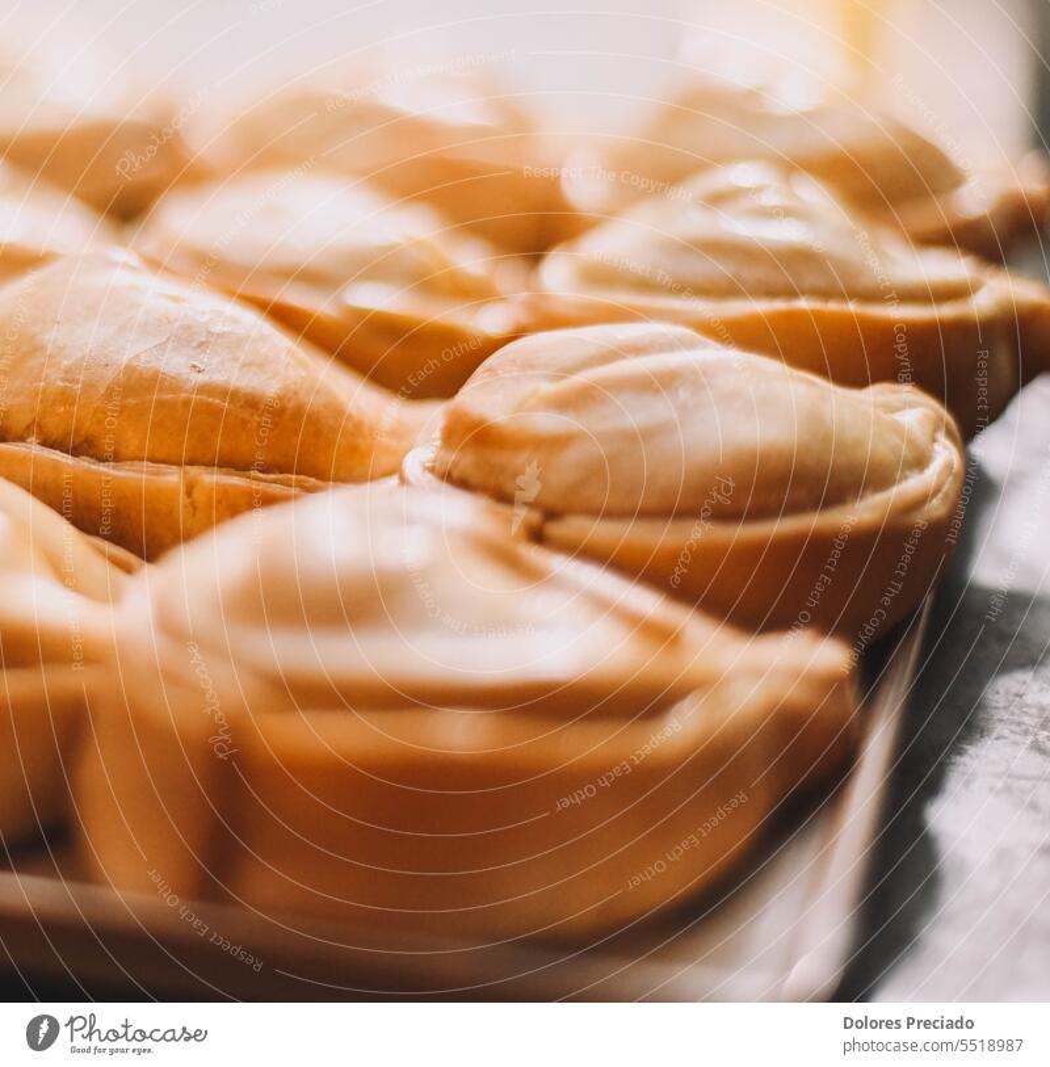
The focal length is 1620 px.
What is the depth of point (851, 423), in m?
0.30
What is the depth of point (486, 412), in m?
0.29
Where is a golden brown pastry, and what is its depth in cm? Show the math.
Location: (439, 729)
Edges: (92, 708), (848, 744)
Size in the image = sqrt((848 - 92)^2 + (744 - 708)^2) = 757 px
Actual size ≈ 13.5 cm
Depth = focal length * actual size / size in the image = 1620 * 13.5 / 757 = 28.9 cm
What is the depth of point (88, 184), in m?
0.31
